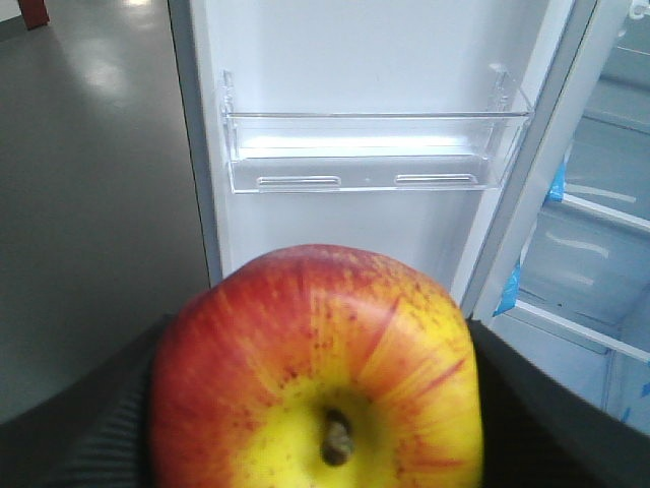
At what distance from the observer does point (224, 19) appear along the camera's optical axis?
0.435 m

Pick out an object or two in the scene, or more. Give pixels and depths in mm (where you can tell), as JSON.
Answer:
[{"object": "open door", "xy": [335, 51], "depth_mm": 476}, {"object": "apple", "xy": [320, 366], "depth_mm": 85}, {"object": "clear bin", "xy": [366, 153]}]

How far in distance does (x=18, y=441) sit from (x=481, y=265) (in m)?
0.677

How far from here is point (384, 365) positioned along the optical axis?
0.085 metres

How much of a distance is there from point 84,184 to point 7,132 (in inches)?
23.41

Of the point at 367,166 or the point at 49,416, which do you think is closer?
the point at 49,416

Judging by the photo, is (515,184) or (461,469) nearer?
(461,469)

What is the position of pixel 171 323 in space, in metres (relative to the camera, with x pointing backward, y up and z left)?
(-0.100, -0.019, 0.031)

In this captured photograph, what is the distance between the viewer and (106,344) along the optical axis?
61.37 inches

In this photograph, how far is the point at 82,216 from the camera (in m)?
2.000

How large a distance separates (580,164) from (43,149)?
7.316 feet

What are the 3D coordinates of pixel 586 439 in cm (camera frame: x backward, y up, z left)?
(-7.0, -3.0, -3.6)

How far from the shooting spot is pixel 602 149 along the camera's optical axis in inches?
38.52

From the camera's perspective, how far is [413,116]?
0.458 meters

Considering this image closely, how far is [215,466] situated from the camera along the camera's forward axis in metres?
0.061

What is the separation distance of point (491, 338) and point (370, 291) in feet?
0.098

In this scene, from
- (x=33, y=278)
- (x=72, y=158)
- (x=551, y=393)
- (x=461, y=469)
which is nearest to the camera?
(x=461, y=469)

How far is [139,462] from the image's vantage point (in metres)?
0.087
